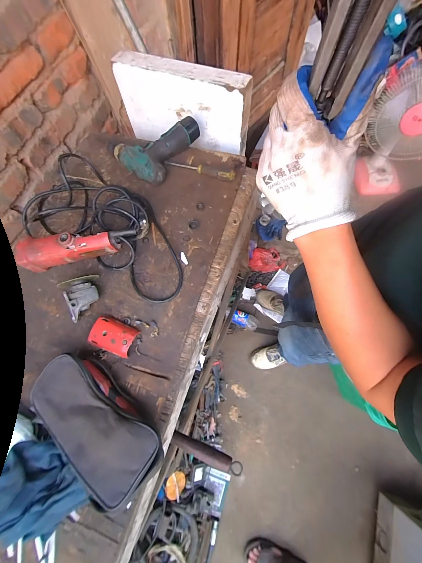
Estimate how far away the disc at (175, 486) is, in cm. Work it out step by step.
Endpoints: (181, 471), (168, 500)
Real size ≈ 13.5 cm
Apparent size = √((181 - 168)² + (500 - 471)²) = 32 px
Focal length ≈ 230 px
Distance = focal length × real size / apparent size = 230 × 13.5 / 32 = 97.0 cm
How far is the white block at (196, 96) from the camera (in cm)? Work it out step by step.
Endpoints: (114, 77), (251, 100)
Real size ≈ 38.1 cm
Apparent size = √((251 - 114)² + (100 - 77)²) = 139 px
Distance = focal length × real size / apparent size = 230 × 38.1 / 139 = 63.0 cm
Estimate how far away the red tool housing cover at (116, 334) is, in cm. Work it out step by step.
Endpoints: (92, 326), (132, 345)
Real size ≈ 8.7 cm
Apparent size = √((132 - 92)² + (345 - 326)²) = 44 px
Distance = focal length × real size / apparent size = 230 × 8.7 / 44 = 45.5 cm
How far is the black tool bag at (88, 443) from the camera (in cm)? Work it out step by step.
Endpoints: (52, 360), (138, 489)
Real size ≈ 26.4 cm
Apparent size = √((138 - 52)² + (489 - 360)²) = 155 px
Distance = focal length × real size / apparent size = 230 × 26.4 / 155 = 39.2 cm
